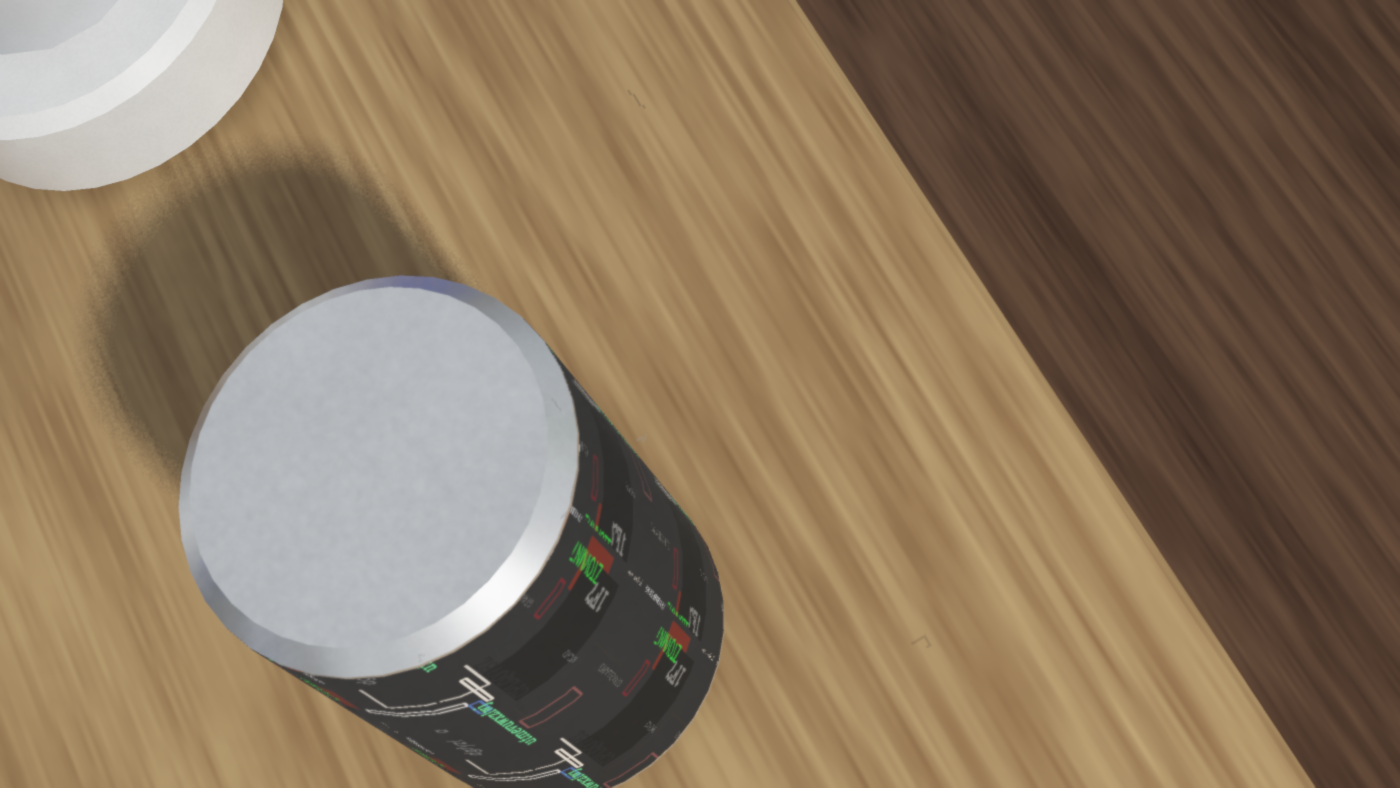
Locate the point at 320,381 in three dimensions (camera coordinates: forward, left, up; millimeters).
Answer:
(417, 67, 2)

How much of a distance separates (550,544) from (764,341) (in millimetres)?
134

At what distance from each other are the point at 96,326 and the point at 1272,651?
0.683 meters

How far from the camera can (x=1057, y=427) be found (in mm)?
496

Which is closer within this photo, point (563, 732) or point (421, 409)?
point (421, 409)

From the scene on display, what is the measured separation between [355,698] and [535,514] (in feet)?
0.163

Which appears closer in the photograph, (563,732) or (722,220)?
(563,732)

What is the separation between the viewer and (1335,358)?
1141 mm

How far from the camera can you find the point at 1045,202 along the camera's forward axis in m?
1.210

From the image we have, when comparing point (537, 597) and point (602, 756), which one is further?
point (602, 756)

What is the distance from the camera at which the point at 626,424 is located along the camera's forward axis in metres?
0.522

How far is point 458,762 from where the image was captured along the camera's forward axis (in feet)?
1.504

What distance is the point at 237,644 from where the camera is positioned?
1.727 feet

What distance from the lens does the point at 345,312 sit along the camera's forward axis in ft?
1.380

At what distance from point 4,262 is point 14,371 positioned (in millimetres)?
30

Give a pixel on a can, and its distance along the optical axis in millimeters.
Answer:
(450, 539), 399 millimeters

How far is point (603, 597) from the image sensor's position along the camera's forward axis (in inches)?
16.70

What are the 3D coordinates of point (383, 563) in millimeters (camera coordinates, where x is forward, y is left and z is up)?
(401, 53, -29)
